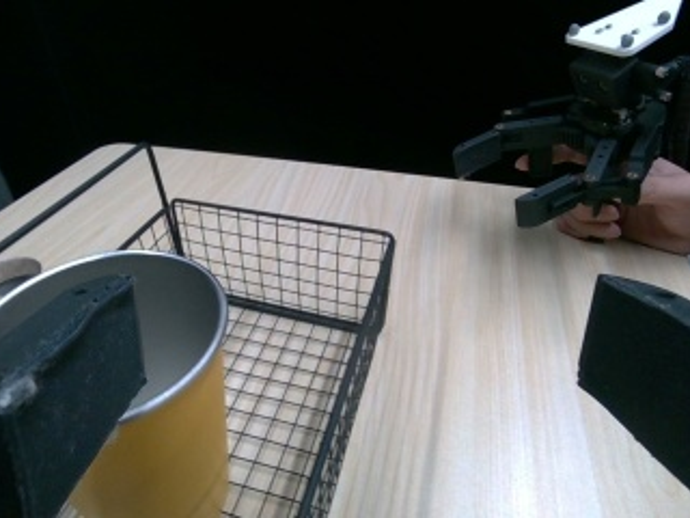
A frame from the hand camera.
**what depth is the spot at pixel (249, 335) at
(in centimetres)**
Estimated at 30.6 cm.

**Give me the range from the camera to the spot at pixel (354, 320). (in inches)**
The spot at pixel (354, 320) sits about 12.7 in away.

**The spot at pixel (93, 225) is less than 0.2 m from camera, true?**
no

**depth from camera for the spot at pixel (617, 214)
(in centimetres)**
Depth: 37.4 cm.

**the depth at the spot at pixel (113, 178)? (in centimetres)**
That's 48.6 cm.

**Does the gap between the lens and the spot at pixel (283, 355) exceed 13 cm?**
yes

